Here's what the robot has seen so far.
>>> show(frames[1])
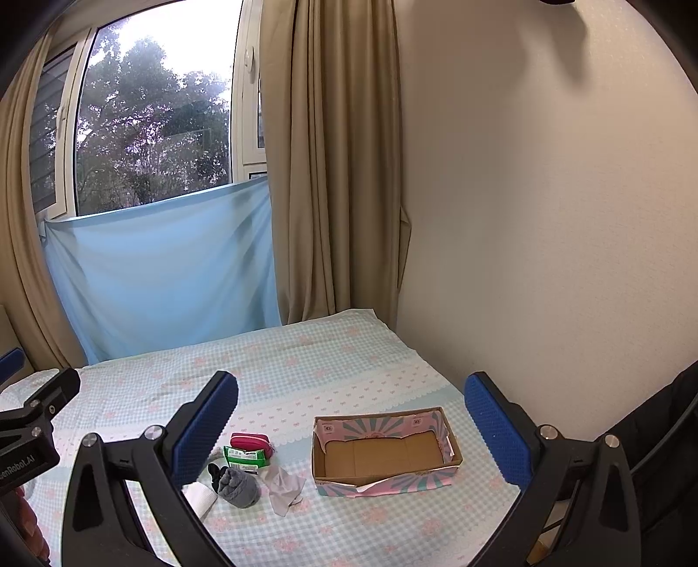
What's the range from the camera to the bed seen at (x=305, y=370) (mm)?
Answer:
Depth: 874 mm.
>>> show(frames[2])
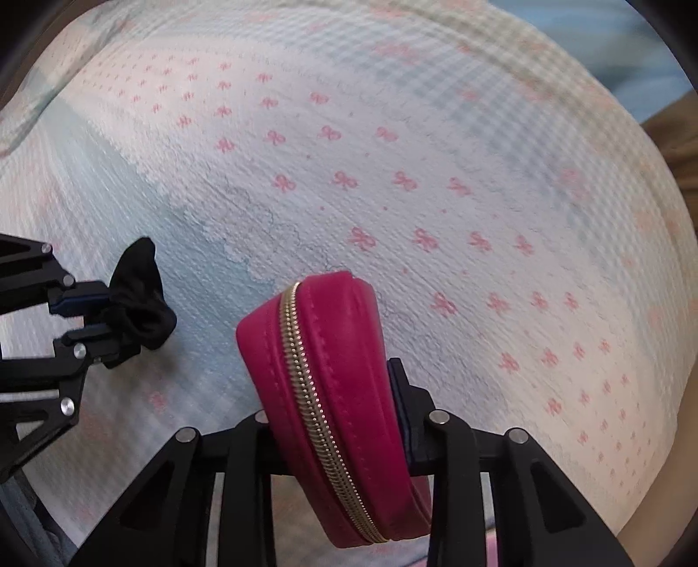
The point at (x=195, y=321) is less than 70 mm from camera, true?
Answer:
No.
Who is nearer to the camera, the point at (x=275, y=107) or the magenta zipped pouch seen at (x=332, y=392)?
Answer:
Pretty sure it's the magenta zipped pouch seen at (x=332, y=392).
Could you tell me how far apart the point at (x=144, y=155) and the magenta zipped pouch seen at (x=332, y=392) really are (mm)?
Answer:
approx 222 mm
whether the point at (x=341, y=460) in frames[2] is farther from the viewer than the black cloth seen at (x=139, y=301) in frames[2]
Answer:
No.
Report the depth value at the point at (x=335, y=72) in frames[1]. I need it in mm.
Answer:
About 793 mm from the camera.
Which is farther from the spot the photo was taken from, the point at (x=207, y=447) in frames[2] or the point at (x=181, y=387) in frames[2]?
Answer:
I think the point at (x=181, y=387) in frames[2].
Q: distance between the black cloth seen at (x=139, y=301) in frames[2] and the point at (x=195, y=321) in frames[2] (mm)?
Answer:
It comes to 39 mm.
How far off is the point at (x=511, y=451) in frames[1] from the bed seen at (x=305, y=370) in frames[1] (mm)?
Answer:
That's roughly 853 mm.
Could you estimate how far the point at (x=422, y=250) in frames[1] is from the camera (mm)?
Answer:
Roughly 1068 mm.
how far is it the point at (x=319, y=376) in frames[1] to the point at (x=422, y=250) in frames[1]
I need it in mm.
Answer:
Roughly 640 mm.
